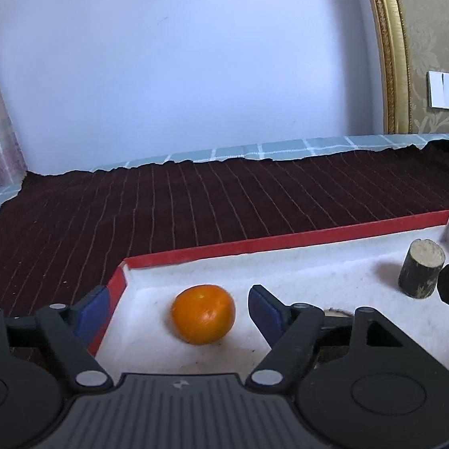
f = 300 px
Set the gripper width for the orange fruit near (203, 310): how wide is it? 4.2 cm
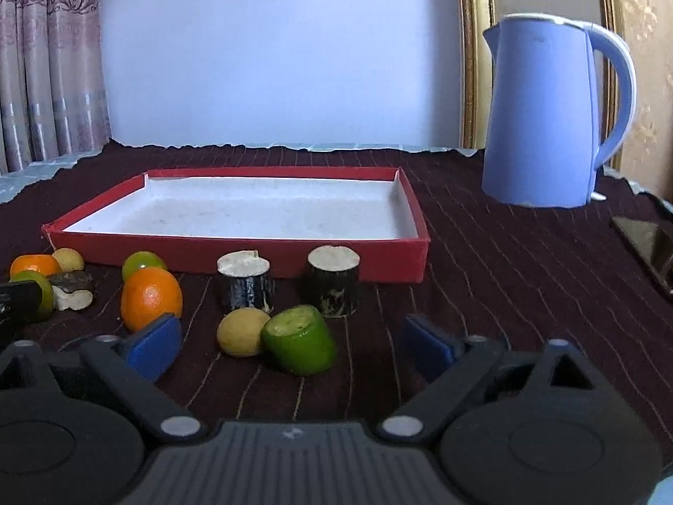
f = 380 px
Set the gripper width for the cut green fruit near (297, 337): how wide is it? 2.8 cm
